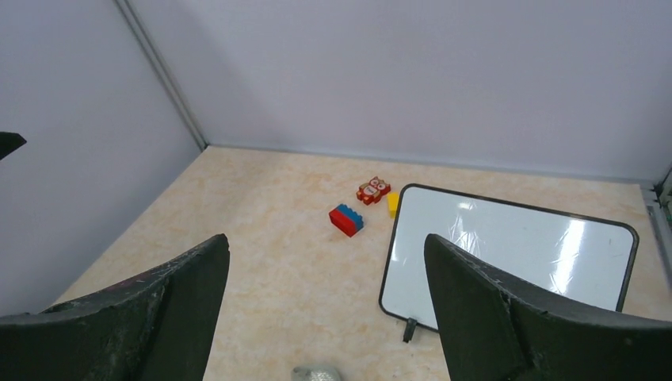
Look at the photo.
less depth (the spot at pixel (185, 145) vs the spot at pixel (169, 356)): the spot at pixel (169, 356)
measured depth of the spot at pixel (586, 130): 655 mm
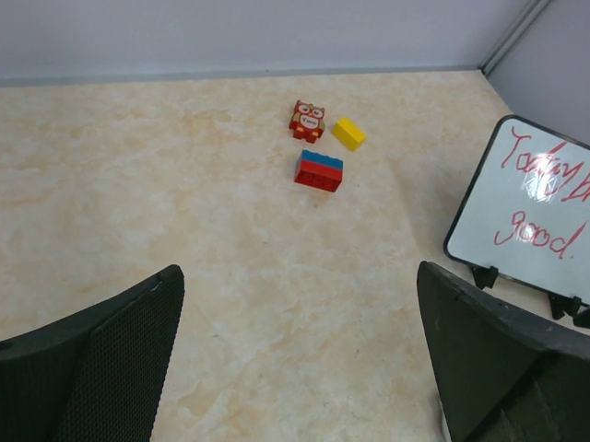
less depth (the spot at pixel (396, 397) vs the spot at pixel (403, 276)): the spot at pixel (396, 397)
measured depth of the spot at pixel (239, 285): 480 mm
